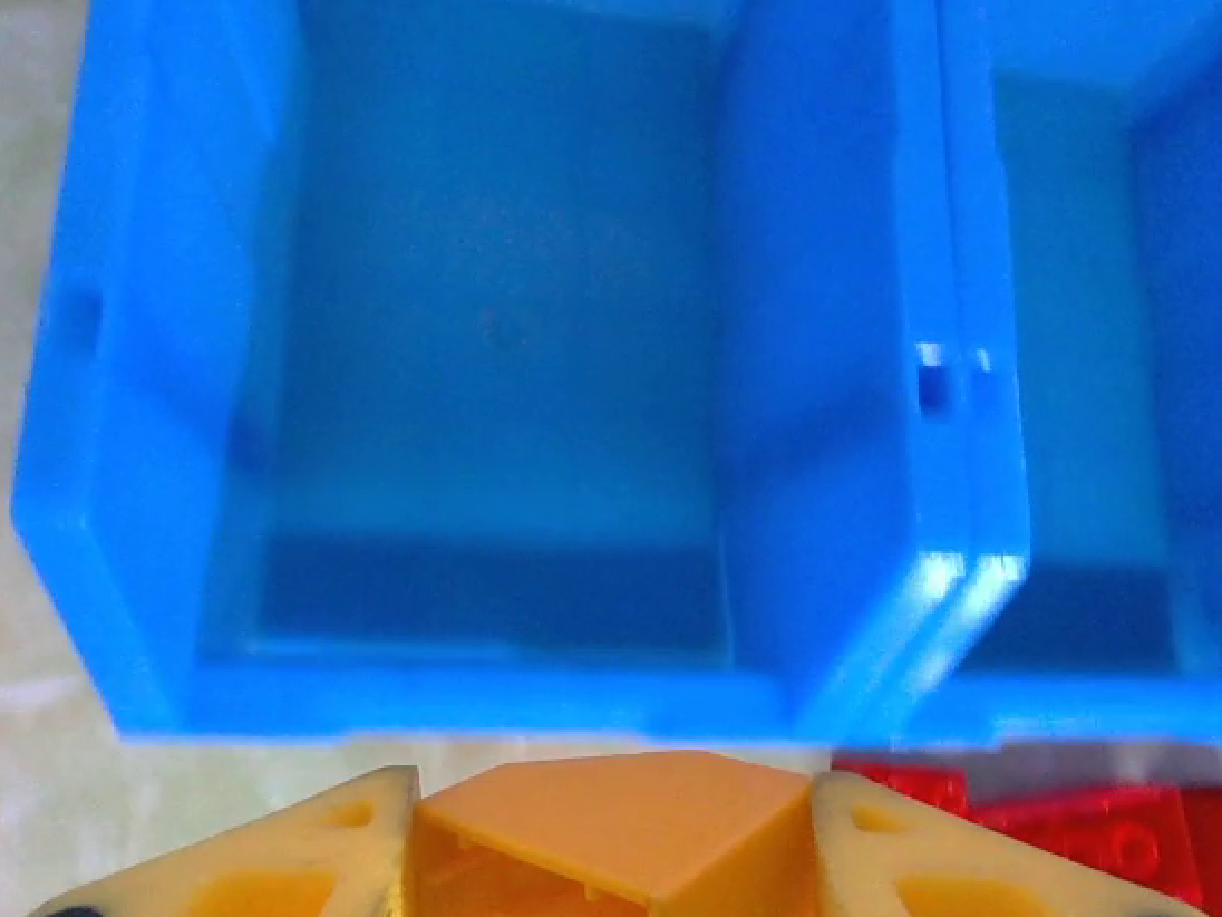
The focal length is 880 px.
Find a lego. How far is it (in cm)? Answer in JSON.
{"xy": [951, 784], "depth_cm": 23.6}
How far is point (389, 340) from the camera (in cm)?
25.0
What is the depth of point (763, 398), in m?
0.227
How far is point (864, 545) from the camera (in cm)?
16.7
